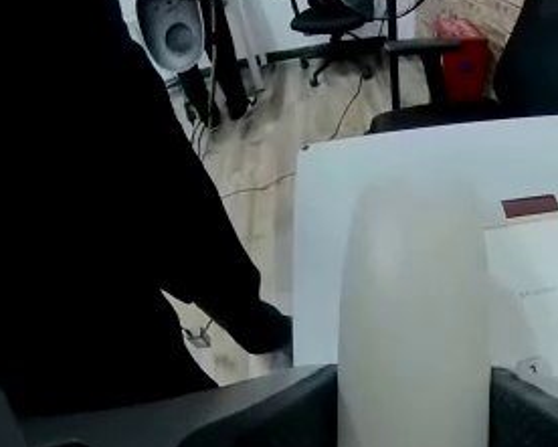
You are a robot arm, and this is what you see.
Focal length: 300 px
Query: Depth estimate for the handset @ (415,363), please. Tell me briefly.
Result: Around 3.1 inches.
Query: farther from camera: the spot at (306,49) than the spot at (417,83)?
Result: yes
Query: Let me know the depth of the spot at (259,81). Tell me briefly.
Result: About 97.6 inches.
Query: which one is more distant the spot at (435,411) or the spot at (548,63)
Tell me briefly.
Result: the spot at (548,63)
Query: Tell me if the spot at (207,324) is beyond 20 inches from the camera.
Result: yes
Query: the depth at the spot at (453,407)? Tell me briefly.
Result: 2.8 inches, roughly.
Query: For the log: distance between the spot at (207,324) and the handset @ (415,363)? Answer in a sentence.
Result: They're about 47.9 inches apart.
